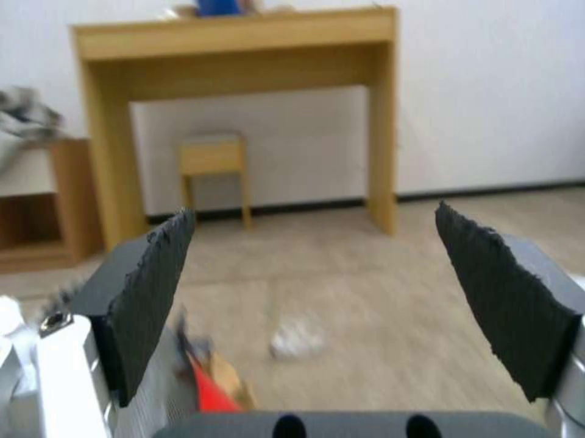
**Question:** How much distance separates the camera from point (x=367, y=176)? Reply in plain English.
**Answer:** The estimated depth of point (x=367, y=176) from the camera is 175.0 cm.

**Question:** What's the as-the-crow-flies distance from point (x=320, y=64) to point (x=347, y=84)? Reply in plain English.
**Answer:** The estimated distance from point (x=347, y=84) to point (x=320, y=64) is 17.7 cm.

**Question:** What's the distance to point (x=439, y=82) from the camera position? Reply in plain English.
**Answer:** The depth of point (x=439, y=82) is 181.6 cm.

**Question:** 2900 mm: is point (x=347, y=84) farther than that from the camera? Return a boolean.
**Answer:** false

